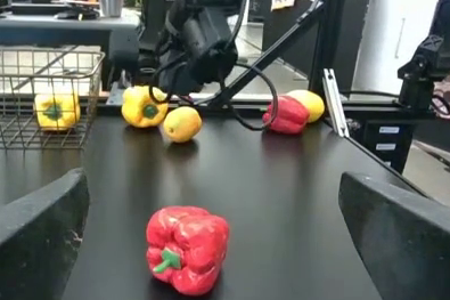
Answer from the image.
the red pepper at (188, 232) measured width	7 centimetres.
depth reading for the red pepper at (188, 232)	31 centimetres.
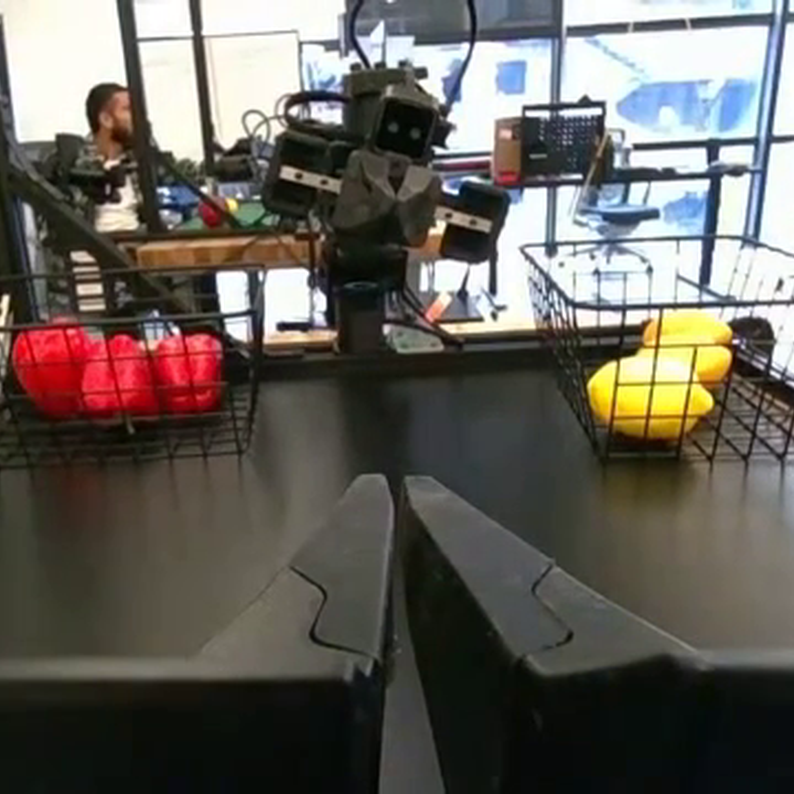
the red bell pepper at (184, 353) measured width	6 centimetres.
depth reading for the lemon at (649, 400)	54 centimetres.
